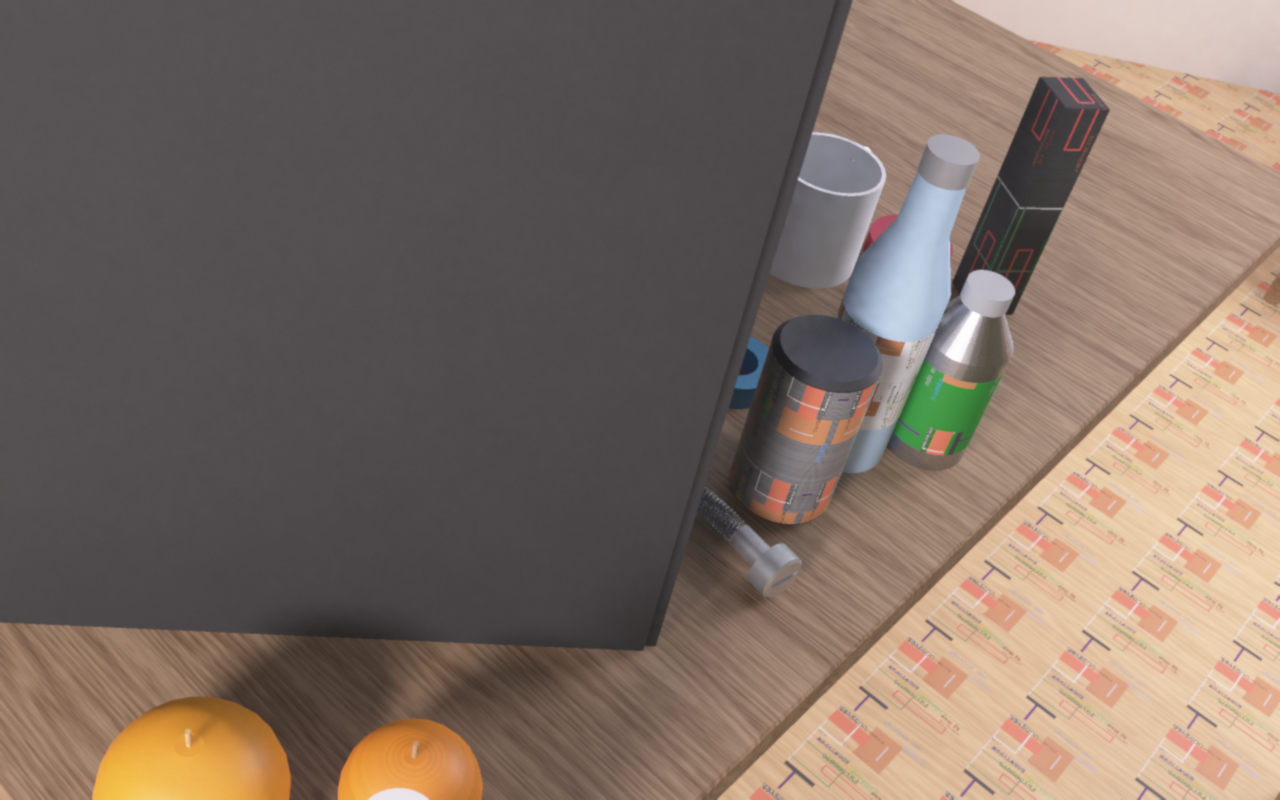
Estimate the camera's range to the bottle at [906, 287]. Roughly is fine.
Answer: 772 millimeters
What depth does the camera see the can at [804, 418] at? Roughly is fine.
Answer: 762 millimeters
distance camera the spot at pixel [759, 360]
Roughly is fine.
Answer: 909 millimeters
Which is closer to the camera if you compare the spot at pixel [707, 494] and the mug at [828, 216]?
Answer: the spot at pixel [707, 494]
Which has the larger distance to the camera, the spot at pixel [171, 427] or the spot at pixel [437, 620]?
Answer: the spot at pixel [437, 620]
